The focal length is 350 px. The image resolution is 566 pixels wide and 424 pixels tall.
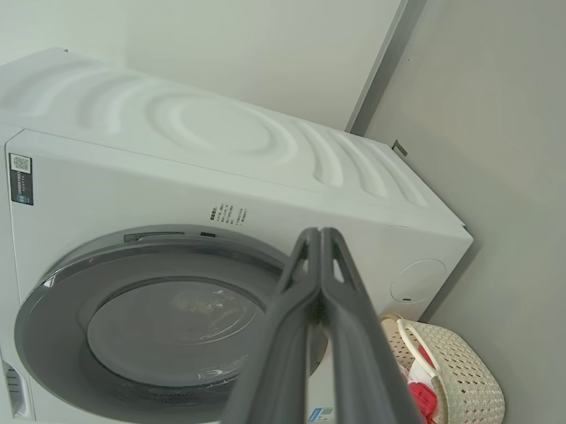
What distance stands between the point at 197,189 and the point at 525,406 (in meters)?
0.53

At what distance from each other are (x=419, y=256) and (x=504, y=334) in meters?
0.18

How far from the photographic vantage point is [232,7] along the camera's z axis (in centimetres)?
87.8

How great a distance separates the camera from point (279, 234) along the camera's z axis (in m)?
0.47

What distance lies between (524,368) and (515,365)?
0.01 metres

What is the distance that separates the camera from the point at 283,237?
473mm

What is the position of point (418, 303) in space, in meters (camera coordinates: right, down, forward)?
(0.226, 0.152, 0.551)

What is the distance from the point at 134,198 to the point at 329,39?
0.74m

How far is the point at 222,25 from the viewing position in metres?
0.89

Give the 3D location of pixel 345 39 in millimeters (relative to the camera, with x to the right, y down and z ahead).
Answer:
(167, -461, 941)

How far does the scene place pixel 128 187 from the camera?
0.42 meters

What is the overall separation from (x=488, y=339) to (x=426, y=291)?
0.395ft

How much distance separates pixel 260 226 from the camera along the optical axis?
1.525 ft

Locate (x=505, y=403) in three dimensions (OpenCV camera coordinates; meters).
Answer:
(0.322, 0.277, 0.451)

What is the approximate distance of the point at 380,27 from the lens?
931 millimetres

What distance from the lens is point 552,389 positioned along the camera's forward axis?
396 mm

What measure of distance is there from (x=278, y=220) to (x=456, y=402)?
0.34 meters

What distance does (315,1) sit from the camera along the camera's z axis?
0.89 meters
